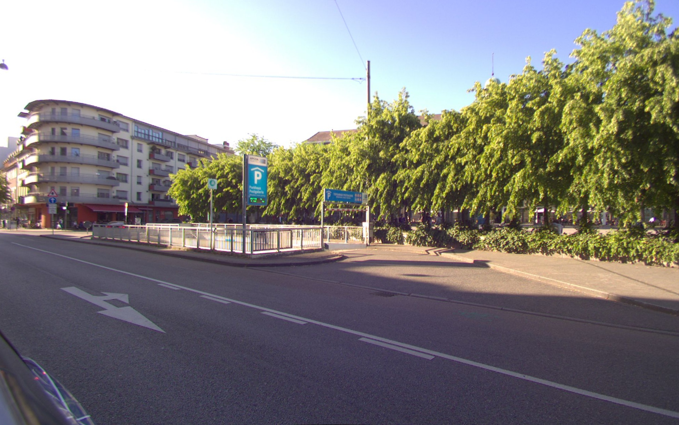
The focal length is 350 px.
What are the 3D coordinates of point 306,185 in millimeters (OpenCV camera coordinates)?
(-2105, -1934, 26991)

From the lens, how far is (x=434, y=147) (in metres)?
16.5

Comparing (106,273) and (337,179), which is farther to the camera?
(337,179)

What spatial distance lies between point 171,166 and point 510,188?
226ft

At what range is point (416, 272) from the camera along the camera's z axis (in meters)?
10.5

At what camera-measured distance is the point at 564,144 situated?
12.5 metres

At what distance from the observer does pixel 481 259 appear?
1250cm

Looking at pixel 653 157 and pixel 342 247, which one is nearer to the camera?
pixel 653 157

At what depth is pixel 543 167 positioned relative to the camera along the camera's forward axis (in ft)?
42.5

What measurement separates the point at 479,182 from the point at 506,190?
1.59 meters

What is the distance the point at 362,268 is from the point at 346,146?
50.6 feet

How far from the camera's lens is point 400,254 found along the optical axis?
16.0 m

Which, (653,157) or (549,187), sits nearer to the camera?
(653,157)

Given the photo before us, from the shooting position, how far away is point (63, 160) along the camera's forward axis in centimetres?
5043

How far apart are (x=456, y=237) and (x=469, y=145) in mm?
4124

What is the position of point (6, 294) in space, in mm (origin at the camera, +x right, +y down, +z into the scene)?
(-6562, 1625, 7058)

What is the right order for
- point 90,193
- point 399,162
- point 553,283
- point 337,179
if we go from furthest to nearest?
point 90,193, point 337,179, point 399,162, point 553,283

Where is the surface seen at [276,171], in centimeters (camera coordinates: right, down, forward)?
(-466, -309, 2862)

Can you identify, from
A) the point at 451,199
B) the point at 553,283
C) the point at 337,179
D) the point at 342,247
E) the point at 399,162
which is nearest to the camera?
the point at 553,283

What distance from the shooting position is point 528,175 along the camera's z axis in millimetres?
13150

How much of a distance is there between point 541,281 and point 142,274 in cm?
1071

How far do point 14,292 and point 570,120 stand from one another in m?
15.4

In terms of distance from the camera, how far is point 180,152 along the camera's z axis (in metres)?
71.3
